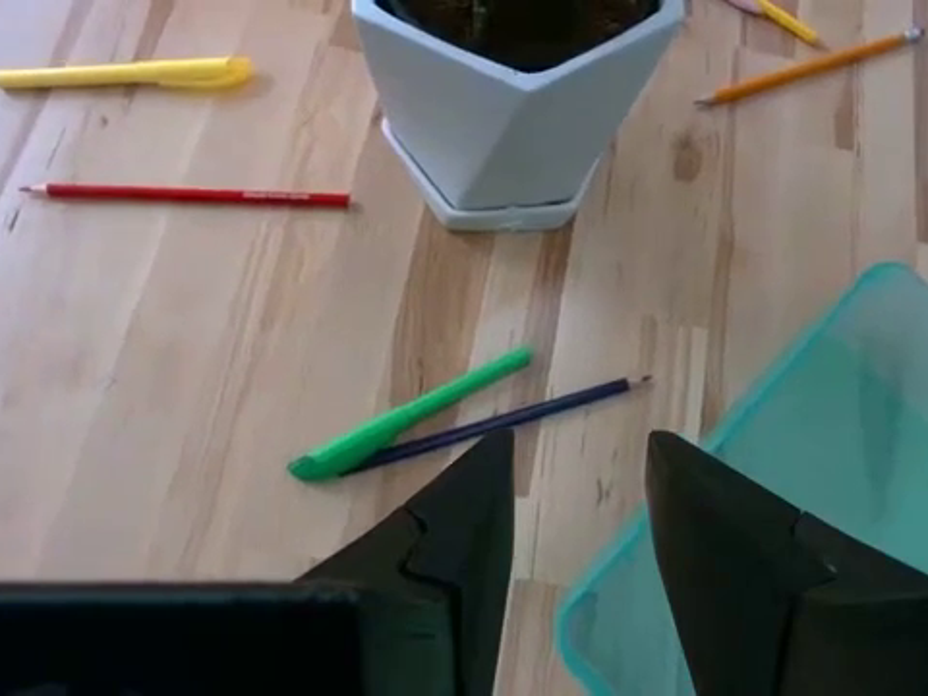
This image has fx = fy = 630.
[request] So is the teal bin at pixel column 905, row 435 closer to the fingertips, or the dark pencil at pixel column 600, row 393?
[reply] the dark pencil
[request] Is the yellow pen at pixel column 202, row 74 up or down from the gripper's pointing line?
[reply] up
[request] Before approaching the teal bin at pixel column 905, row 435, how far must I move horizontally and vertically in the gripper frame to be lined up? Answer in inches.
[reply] 8.1 inches to the right and 4.5 inches down
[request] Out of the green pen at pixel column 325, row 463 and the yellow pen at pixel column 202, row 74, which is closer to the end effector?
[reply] the green pen
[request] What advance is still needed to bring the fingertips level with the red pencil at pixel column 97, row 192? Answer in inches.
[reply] about 9.9 inches
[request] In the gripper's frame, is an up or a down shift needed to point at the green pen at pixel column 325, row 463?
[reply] down
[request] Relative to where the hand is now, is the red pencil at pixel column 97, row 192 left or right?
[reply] left
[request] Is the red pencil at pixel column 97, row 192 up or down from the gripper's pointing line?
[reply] up
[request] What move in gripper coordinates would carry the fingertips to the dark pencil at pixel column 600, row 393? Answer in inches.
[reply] 1.0 inches to the right, 3.2 inches down and 8.6 inches forward
